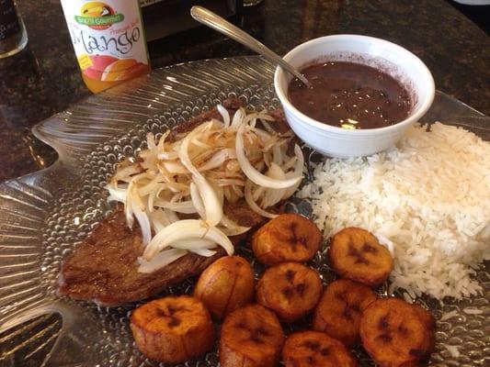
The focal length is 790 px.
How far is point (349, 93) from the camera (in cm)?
58.1
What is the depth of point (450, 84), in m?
0.710
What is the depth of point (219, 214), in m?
0.547
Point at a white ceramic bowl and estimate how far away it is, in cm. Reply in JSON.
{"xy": [368, 57], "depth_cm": 60.4}
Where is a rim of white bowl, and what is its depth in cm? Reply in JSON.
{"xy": [357, 131], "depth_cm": 54.8}
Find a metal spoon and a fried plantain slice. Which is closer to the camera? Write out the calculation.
Metal spoon: at (242, 38), depth ~ 59.7 cm
Fried plantain slice: at (173, 328), depth ~ 48.0 cm
Depths: 48.0 < 59.7
Answer: fried plantain slice
